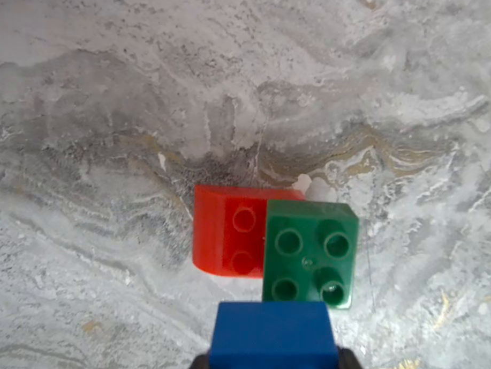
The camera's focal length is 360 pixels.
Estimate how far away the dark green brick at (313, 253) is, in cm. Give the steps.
Real span ≈ 3.1 cm
Edge pixels: (264, 250), (355, 257)
Span in the image = sqrt((355 - 264)^2 + (257 - 250)^2) = 91 px
Distance = focal length * real span / span in the image = 360 * 3.1 / 91 = 12.3 cm
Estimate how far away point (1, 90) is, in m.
0.151
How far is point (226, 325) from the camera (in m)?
0.091
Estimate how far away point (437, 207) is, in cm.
16.0
